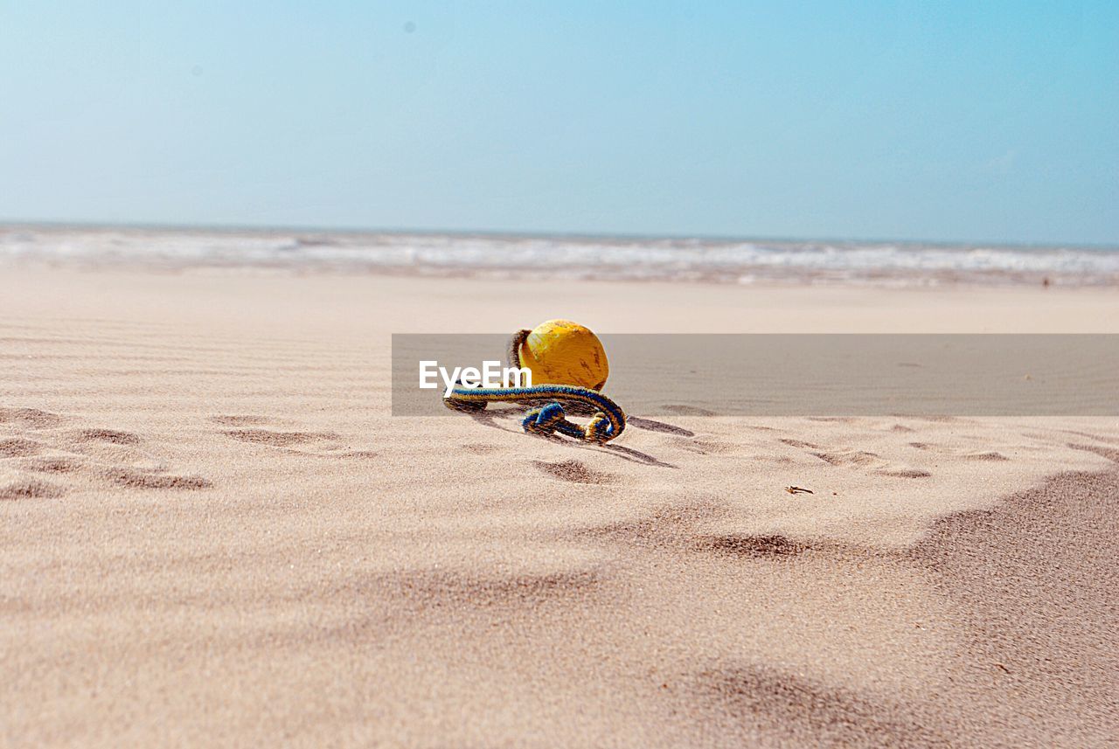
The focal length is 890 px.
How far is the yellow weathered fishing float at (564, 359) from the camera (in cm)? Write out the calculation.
Edge pixels: (520, 356), (607, 356)
Actual size ≈ 28.7 cm
Apparent size = 607 - 520 = 87 px
Depth = focal length * actual size / apparent size = 890 * 28.7 / 87 = 293.6 cm
